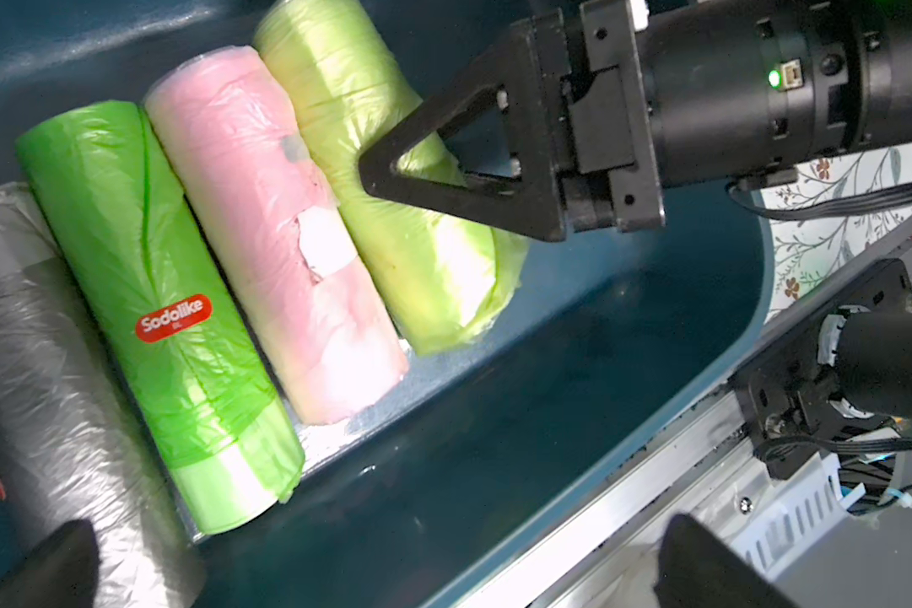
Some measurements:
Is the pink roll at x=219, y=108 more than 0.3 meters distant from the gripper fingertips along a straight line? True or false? false
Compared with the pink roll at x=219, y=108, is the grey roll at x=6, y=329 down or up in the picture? down
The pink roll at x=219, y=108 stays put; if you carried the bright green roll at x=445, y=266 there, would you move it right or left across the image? left
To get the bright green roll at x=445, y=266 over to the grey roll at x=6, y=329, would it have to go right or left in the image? left
